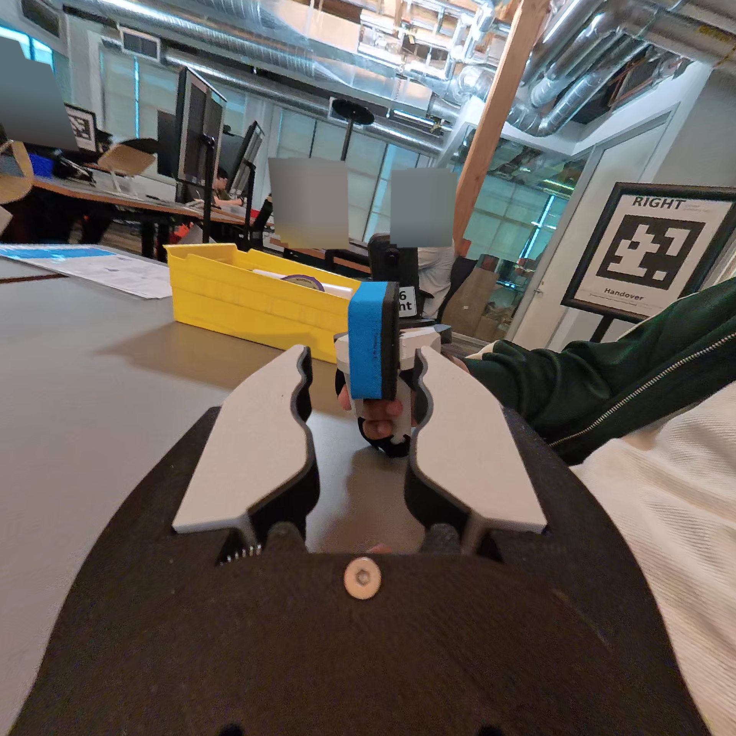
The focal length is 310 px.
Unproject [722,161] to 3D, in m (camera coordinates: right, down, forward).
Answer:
(2.531, -1.476, 2.208)

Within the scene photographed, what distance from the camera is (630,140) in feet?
9.333

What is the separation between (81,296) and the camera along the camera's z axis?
1.430ft

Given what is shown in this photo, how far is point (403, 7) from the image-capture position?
3483mm

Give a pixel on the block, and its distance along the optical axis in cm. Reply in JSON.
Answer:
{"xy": [372, 342], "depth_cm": 13.4}

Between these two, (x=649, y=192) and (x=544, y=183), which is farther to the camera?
(x=544, y=183)

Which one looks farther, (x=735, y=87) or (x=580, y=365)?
(x=735, y=87)

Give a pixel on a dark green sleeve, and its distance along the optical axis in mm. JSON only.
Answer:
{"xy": [597, 370], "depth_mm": 377}

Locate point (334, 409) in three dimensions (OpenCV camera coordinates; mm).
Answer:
(-38, 47, 349)

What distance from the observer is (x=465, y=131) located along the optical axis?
3.899 meters

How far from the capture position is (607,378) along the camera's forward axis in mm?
370

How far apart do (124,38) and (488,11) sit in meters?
5.996

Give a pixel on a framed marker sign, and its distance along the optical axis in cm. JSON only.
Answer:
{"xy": [653, 247], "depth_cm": 73.8}

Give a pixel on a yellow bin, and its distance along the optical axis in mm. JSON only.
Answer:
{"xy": [247, 294], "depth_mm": 417}

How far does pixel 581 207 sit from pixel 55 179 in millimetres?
4499

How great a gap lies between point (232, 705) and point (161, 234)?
12.045 ft

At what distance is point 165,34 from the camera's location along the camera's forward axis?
4337 mm

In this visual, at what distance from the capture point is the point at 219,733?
1.44 inches

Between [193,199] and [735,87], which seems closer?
[735,87]

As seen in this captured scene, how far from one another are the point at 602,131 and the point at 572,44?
1.345 metres

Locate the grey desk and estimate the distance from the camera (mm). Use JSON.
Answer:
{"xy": [99, 378], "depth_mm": 283}

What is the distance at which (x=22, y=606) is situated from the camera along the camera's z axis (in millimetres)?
133
